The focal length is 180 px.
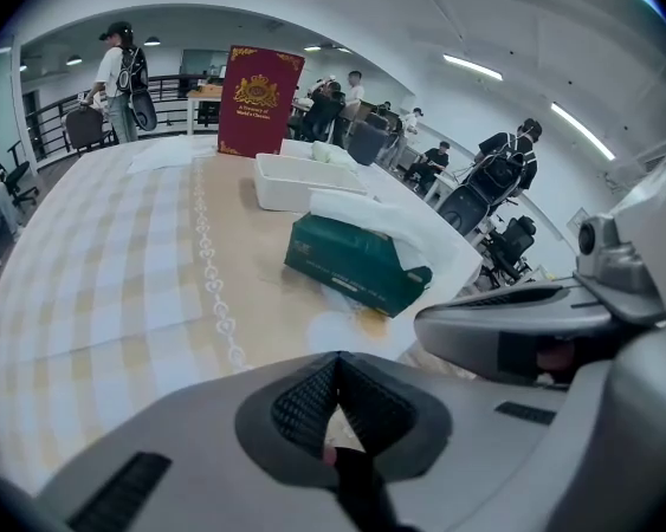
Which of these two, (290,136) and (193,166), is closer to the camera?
(193,166)

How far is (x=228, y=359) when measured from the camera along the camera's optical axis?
141mm

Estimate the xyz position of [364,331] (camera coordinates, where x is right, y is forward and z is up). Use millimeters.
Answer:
(39, 209, -81)

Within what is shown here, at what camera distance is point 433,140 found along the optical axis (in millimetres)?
3566

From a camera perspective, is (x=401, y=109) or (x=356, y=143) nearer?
(x=356, y=143)

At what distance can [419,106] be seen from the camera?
11.780 feet

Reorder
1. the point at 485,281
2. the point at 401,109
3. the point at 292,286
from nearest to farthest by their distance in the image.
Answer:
the point at 292,286, the point at 485,281, the point at 401,109

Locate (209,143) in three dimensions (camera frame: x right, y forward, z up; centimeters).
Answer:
(-36.5, 40.7, 36.0)

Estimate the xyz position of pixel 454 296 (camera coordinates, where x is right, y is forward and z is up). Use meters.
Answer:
(0.261, 0.335, -0.065)

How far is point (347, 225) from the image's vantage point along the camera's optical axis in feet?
0.583

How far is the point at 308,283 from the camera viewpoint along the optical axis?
0.227 metres

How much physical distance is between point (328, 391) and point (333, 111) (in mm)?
3066

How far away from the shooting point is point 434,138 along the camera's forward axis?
3.535m

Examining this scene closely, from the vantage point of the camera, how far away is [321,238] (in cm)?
17.8

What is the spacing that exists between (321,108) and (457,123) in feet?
11.588

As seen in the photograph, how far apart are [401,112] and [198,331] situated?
247.13 inches

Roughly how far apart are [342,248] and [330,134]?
335.8 cm

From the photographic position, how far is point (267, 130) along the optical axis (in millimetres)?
371

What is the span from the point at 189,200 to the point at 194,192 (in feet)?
0.093

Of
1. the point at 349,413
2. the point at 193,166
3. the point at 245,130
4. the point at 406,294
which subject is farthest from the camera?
the point at 245,130

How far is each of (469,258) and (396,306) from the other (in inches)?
19.10

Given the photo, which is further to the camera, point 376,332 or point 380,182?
point 380,182

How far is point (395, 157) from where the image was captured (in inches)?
145.65
